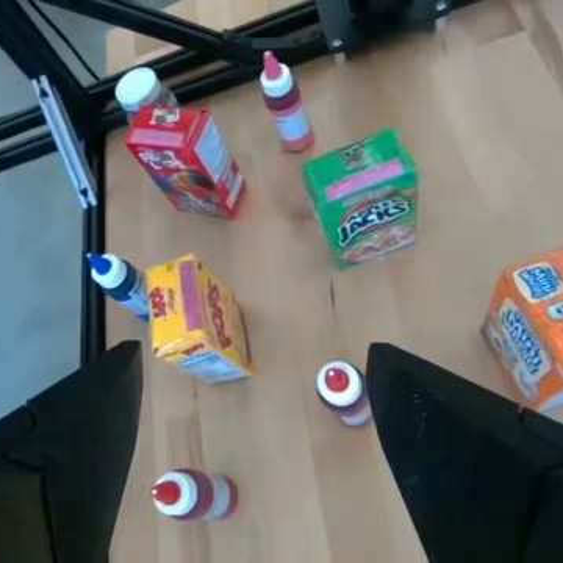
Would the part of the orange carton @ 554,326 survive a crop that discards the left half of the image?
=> yes
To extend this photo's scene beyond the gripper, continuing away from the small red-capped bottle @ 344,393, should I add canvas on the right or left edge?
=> left
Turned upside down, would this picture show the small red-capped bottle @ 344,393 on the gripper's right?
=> no
